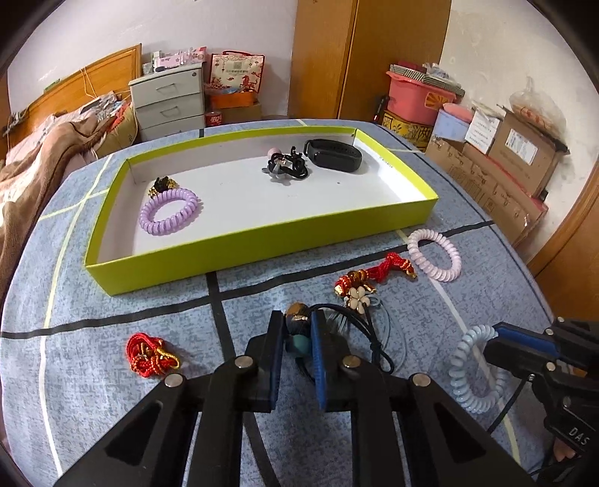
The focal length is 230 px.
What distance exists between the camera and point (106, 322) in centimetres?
10.8

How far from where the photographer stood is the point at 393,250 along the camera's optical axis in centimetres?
17.0

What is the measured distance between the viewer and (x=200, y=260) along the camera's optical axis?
0.421ft

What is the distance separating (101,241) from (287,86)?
70.48 inches

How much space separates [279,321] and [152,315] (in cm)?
8.1

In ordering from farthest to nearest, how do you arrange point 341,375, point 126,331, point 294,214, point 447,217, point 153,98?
point 153,98
point 447,217
point 294,214
point 126,331
point 341,375

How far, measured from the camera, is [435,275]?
0.508ft

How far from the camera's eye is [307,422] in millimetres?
92

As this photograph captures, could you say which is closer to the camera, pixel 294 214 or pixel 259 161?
pixel 294 214

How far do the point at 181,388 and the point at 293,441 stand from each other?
0.063 m

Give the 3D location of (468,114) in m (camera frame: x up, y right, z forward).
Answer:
(0.581, 0.696, 0.594)

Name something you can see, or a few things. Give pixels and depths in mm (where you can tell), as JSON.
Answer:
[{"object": "flower clip", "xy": [358, 296], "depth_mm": 128}, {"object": "purple spiral tie", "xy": [169, 212]}, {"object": "black-gold clip", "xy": [163, 185], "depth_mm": 181}, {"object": "pink spiral tie", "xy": [434, 255]}, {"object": "black cord necklace", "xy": [297, 310]}, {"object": "black wristband", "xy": [333, 154], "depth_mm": 221}]

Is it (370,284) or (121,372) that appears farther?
(370,284)

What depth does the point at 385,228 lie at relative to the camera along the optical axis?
0.175 m

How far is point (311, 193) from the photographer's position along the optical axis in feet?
0.662

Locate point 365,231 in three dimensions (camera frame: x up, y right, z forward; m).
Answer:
(0.020, 0.052, 0.167)

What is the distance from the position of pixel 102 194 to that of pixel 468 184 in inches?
31.46

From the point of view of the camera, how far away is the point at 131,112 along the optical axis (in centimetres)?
79.6
